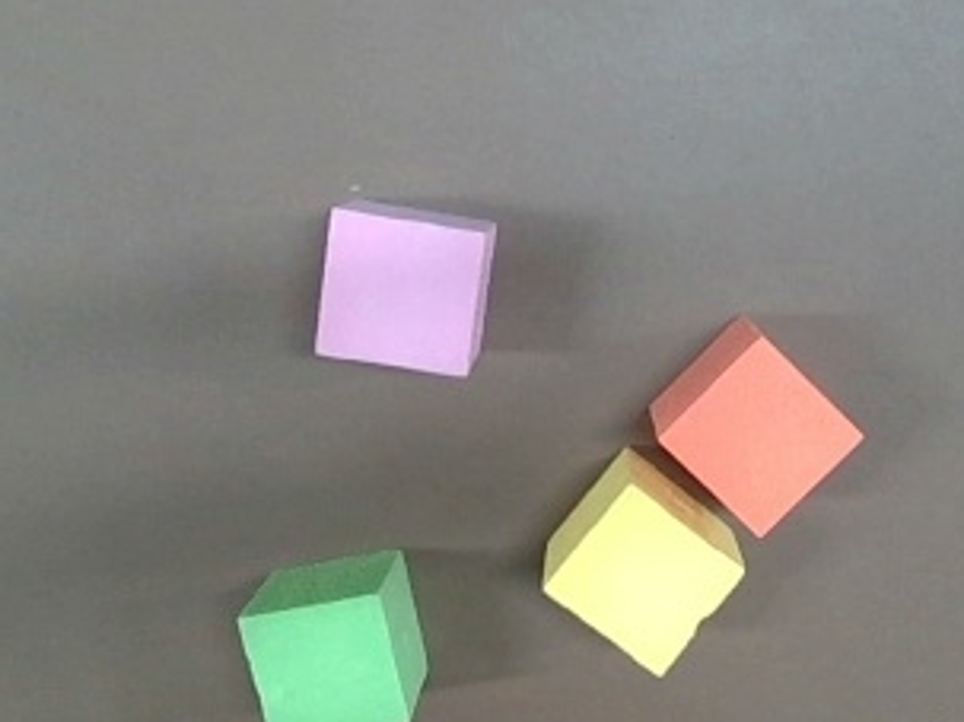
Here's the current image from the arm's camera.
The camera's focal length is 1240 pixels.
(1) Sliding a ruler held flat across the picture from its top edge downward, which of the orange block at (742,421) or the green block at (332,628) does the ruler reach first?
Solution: the orange block
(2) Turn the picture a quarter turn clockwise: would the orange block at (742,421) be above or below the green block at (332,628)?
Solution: below
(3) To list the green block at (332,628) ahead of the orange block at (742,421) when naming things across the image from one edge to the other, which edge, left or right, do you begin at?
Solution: left
